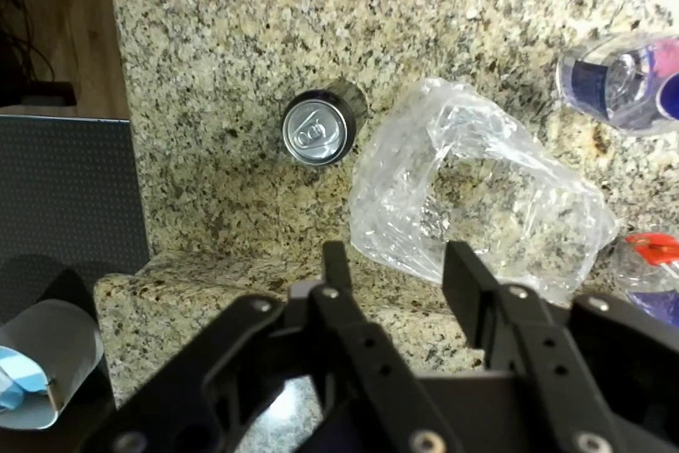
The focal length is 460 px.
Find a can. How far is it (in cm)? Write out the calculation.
Position in the image: (324, 114)
Endpoints: (313, 89), (339, 160)
Size in pixels = √((339 - 313)² + (160 - 89)²) = 76 px
True size ≈ 6.1 cm
Depth = focal length · true size / size in pixels = 460 · 6.1 / 76 = 36.9 cm
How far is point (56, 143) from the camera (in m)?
1.469
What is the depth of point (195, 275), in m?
0.539
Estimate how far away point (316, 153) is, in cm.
39.1
